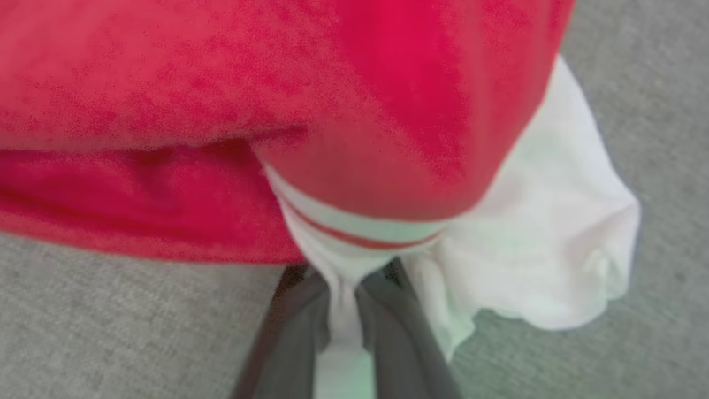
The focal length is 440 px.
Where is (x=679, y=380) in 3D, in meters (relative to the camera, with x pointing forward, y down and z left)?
(0.110, 0.046, -0.083)

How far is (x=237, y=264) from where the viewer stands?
0.298 feet

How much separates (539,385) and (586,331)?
17mm

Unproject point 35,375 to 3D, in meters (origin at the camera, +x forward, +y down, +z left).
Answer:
(0.085, 0.037, 0.066)

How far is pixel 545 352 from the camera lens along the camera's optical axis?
0.103 m

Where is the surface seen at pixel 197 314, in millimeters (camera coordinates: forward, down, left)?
(90, 24, 33)

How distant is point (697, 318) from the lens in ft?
0.365

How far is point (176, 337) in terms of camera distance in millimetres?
89

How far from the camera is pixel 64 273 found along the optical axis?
0.086 m

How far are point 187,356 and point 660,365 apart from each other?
11.4 centimetres

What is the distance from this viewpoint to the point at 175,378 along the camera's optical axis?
0.090 metres

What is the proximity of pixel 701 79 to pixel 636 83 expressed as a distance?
0.81 inches

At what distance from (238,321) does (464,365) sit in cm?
5.2

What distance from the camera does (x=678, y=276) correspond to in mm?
111

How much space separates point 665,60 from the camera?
0.369 feet

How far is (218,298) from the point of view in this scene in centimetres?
9.1

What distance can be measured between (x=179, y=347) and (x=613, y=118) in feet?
0.379
